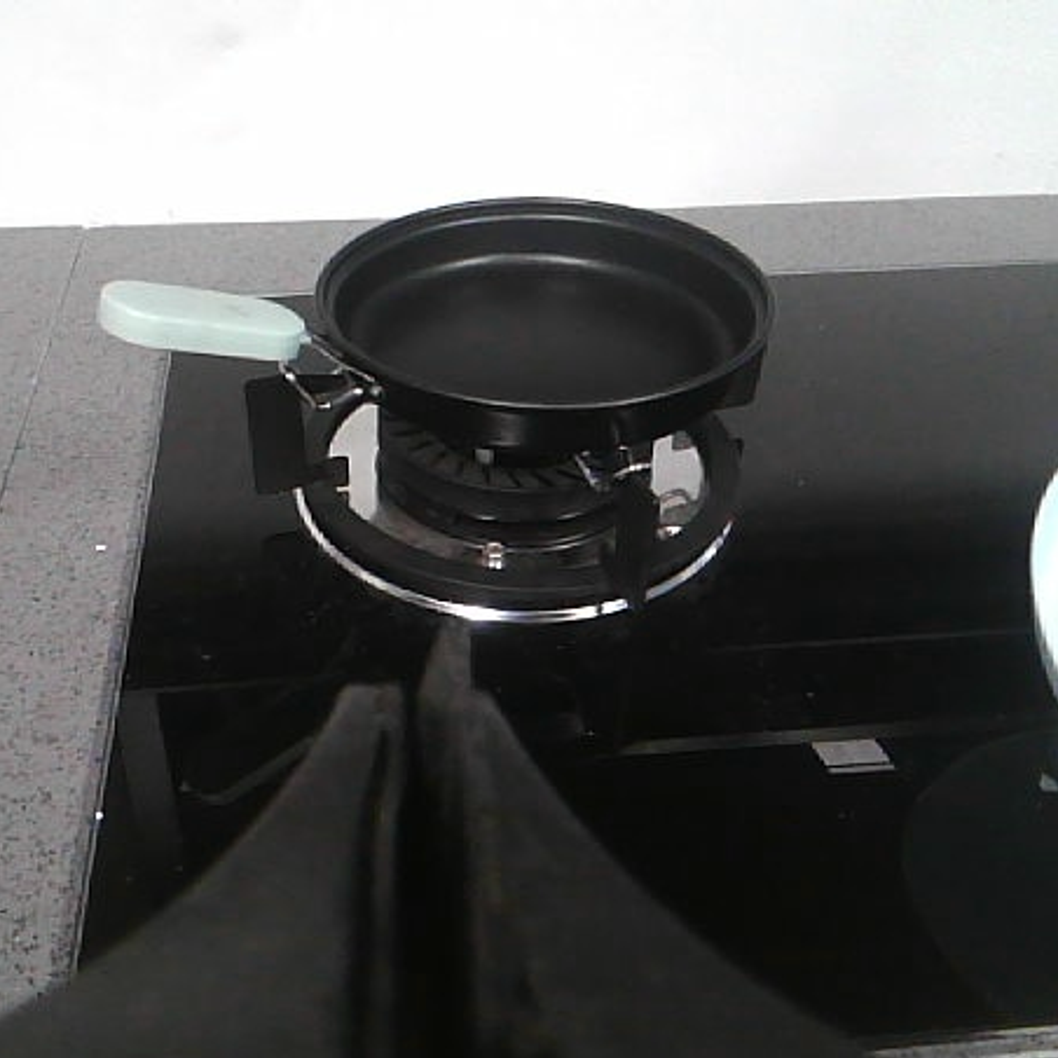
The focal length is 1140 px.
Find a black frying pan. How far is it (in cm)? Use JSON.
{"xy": [527, 326], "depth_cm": 46.3}
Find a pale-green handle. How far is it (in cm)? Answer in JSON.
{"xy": [169, 317], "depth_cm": 34.2}
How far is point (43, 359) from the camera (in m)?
0.552
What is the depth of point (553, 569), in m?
0.407
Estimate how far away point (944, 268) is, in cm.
63.0
